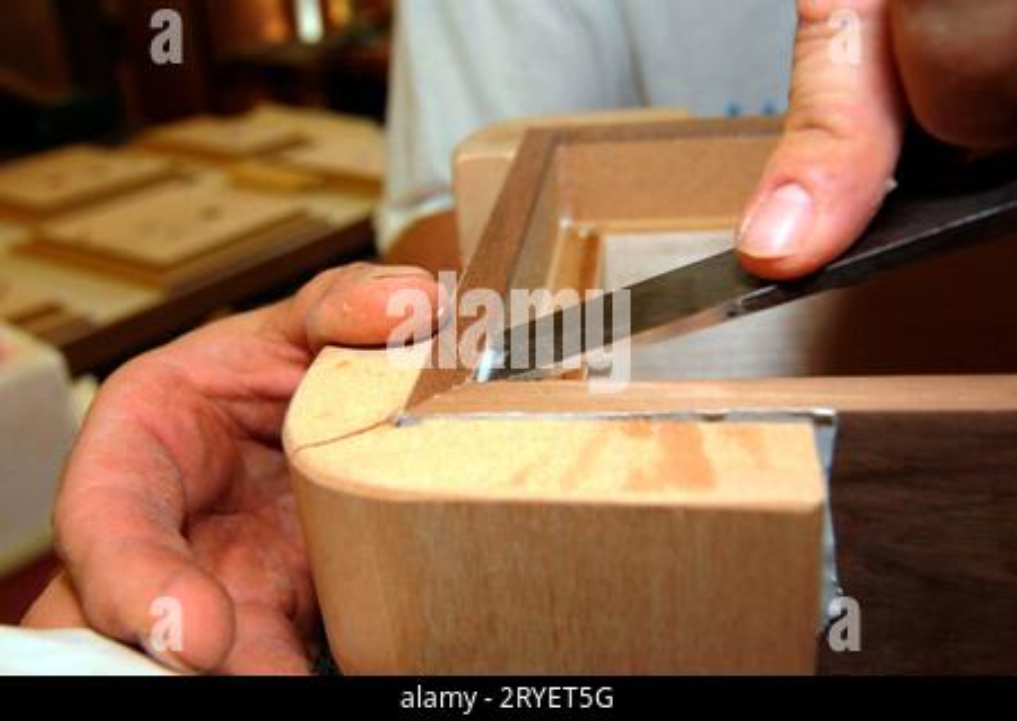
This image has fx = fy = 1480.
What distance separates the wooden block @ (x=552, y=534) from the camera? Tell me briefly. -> In this image, the depth of the wooden block @ (x=552, y=534) is roughly 23.5 centimetres.
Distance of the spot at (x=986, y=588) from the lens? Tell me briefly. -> Relative to the camera, the spot at (x=986, y=588) sits at a depth of 25.5 centimetres.
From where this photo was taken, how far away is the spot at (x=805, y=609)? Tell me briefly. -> In camera coordinates, the spot at (x=805, y=609) has a depth of 23.9 centimetres.
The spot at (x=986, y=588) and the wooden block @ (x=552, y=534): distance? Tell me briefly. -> As the crow flies, the spot at (x=986, y=588) to the wooden block @ (x=552, y=534) is 7.9 centimetres.
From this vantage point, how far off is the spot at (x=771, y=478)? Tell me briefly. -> The spot at (x=771, y=478) appears at a camera distance of 23.3 centimetres.
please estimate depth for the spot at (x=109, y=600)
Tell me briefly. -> In camera coordinates, the spot at (x=109, y=600) has a depth of 26.7 centimetres.
